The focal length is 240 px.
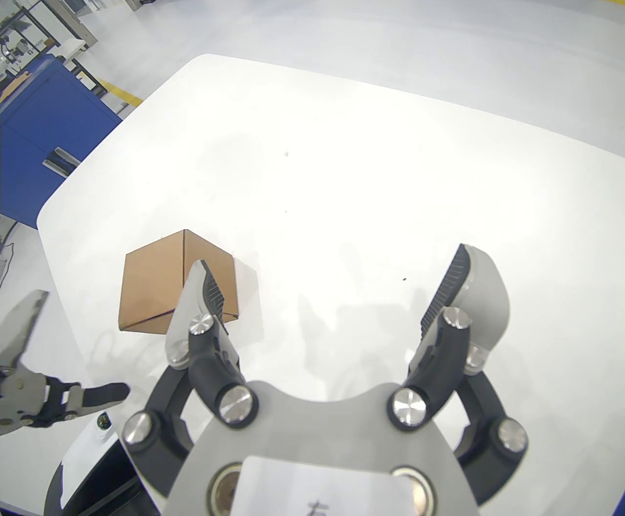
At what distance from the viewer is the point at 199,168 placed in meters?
0.398

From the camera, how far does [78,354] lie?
0.297m

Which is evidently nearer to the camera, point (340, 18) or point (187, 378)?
point (187, 378)

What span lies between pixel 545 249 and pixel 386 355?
0.184 metres

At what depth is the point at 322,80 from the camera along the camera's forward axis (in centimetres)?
41.4

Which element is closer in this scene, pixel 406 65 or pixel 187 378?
pixel 187 378

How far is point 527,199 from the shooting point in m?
0.243

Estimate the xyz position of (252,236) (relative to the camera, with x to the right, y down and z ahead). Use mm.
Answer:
(-91, -14, 310)

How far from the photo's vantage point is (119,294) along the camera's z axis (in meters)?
0.323

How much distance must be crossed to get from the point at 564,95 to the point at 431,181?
1.502 meters

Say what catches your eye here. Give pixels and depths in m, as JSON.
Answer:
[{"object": "carton", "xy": [160, 284], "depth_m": 0.209}]

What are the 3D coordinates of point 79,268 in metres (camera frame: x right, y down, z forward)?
(-0.420, 0.037, 0.368)

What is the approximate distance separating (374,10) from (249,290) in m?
2.625

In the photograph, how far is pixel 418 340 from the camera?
21.6 centimetres

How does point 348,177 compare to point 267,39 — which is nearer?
point 348,177

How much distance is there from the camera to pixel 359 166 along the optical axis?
0.315m

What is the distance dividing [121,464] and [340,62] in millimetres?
2327

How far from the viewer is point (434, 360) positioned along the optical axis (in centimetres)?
6.3
